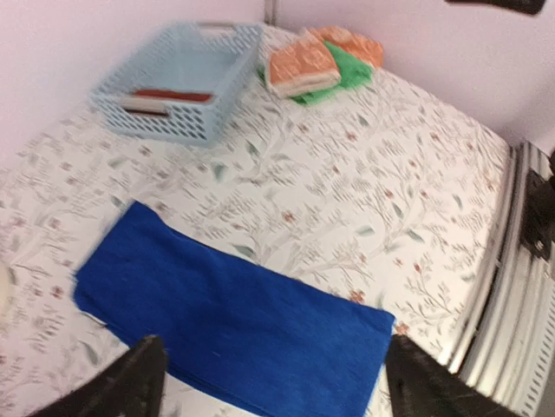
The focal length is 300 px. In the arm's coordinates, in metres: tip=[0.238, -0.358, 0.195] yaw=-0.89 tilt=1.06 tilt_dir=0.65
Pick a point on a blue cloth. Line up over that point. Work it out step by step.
Blue cloth: at (278, 347)
Where the gripper would land: (265, 375)
Gap right in the picture: about 0.013 m
Gap up in the picture: about 0.027 m
Picture right, in the arm's axes = (cos(yaw), sin(yaw)) = (cos(-0.89), sin(-0.89)) = (0.629, -0.777)
Picture up, in the arm's axes = (-sin(yaw), cos(yaw)) = (0.777, 0.629)
Move = gap right * picture right + gap up * picture up = 0.013 * (0.629, -0.777) + 0.027 * (0.777, 0.629) = (0.029, 0.007) m
Target = tip + move = (0.238, -0.358) + (0.029, 0.007) = (0.267, -0.351) m
Length of the move = sqrt(0.029^2 + 0.007^2) = 0.030 m
Already lined up (within 0.02 m)? 0.030 >= 0.02, so no
